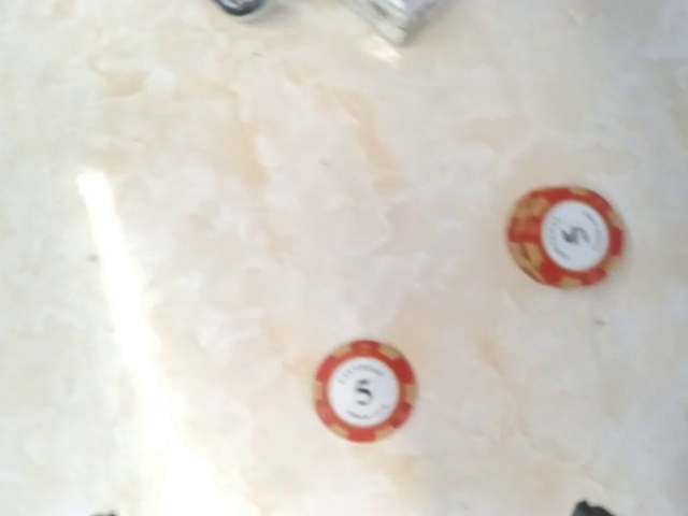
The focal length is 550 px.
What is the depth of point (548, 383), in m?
0.21
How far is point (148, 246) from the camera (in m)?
0.23
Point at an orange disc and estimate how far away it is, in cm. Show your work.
Pixel: (564, 231)
Endpoints: (507, 237), (624, 237)
Span in the image = 624 − 507 = 117 px
True span ≈ 4.6 cm
Distance from the camera = focal length × true span / span in the image = 550 × 4.6 / 117 = 21.6 cm
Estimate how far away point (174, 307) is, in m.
0.22
